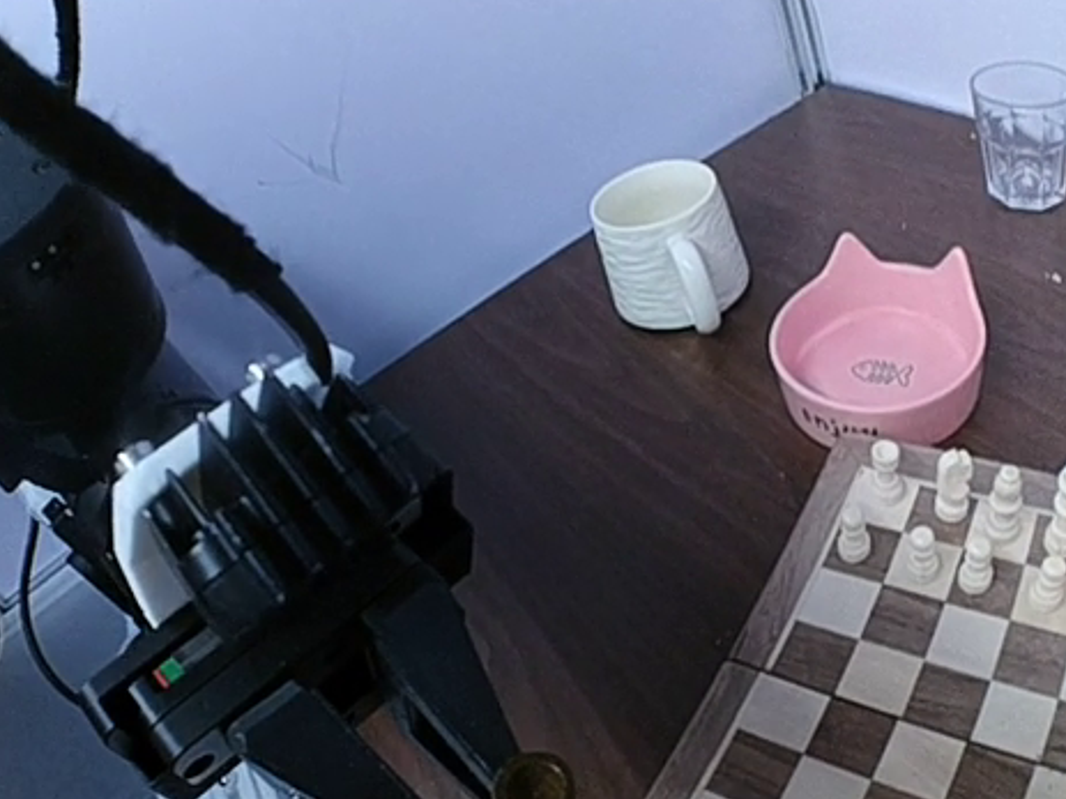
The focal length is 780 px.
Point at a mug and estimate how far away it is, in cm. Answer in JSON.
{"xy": [673, 254], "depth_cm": 47.2}
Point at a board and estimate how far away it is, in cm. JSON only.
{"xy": [1032, 772], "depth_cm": 23.3}
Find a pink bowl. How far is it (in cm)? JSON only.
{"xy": [878, 346], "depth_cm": 43.6}
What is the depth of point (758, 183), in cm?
63.2
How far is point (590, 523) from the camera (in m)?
0.445
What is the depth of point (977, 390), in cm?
38.2
